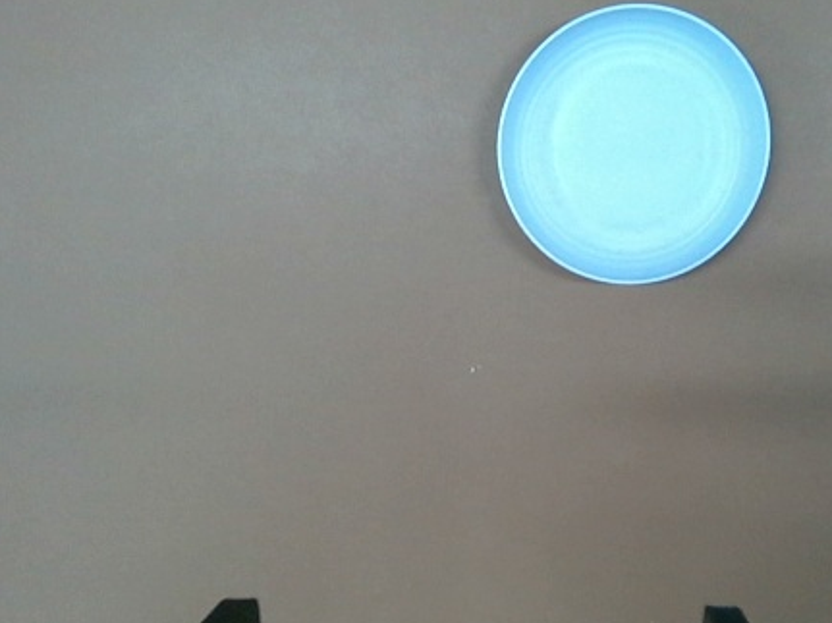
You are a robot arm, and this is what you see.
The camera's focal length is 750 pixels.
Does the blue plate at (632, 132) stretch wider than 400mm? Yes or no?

No.

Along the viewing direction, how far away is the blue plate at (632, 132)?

Estimated at 0.562m.

